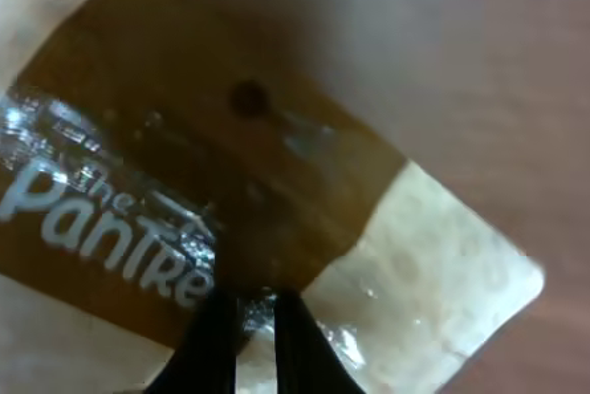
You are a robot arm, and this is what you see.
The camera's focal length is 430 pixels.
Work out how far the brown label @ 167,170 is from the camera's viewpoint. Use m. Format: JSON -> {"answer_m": 0.090}
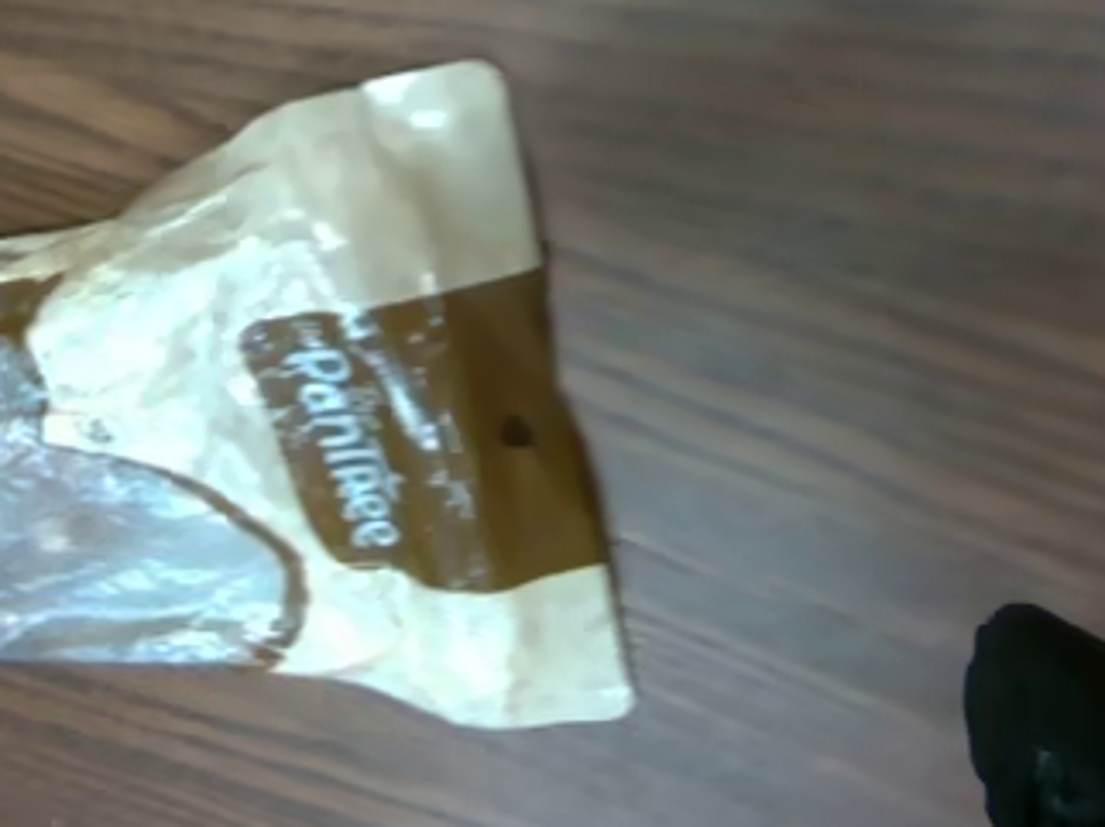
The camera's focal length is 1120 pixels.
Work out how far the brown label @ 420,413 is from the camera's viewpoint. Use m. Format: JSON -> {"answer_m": 0.230}
